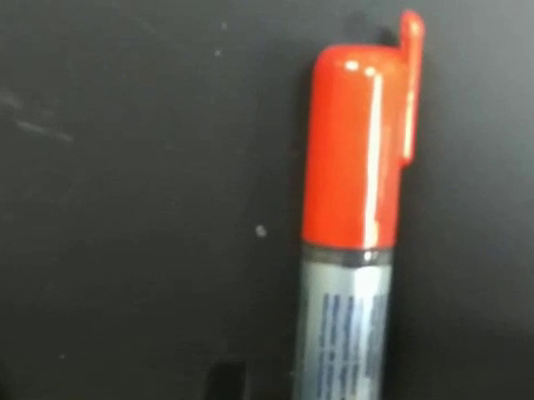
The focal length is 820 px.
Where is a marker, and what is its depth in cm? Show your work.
Pixel: (367, 73)
Edge pixels: (301, 272), (389, 280)
Size in the image = √((389 - 301)² + (280 - 272)²) = 88 px
True size ≈ 1.7 cm
Depth = focal length × true size / size in the image = 820 × 1.7 / 88 = 15.8 cm
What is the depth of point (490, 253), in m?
0.169
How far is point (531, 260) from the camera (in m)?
0.169
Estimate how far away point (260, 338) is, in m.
0.175
